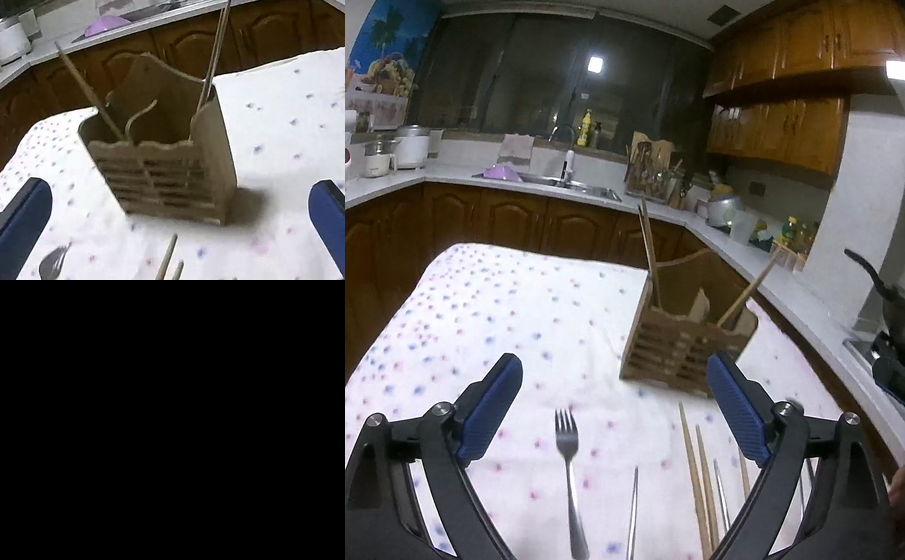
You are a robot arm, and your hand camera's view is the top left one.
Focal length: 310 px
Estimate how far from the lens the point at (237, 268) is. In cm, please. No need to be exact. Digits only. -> 28
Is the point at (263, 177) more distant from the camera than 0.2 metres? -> Yes
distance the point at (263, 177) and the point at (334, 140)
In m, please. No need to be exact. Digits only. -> 0.11
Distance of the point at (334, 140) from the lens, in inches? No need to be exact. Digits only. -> 15
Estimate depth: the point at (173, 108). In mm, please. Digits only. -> 344
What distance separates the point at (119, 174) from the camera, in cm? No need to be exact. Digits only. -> 36
